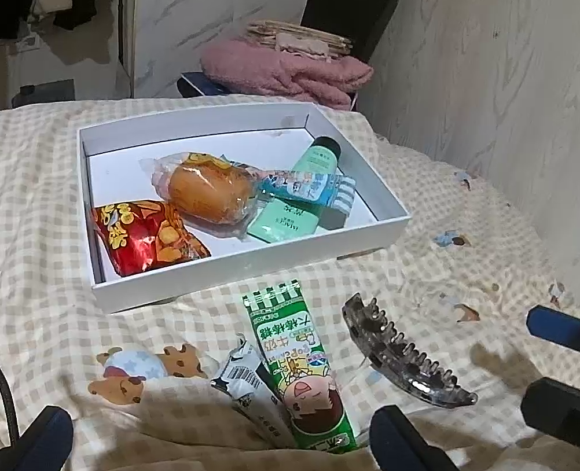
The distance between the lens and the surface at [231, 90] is 0.857 m.
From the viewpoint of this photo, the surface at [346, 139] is 0.367 m away.
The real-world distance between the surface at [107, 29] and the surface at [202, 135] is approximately 1.442 m.
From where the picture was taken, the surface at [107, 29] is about 1.288 m away.
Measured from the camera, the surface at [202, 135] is 0.373 m away.
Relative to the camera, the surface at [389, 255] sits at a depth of 0.340 m.
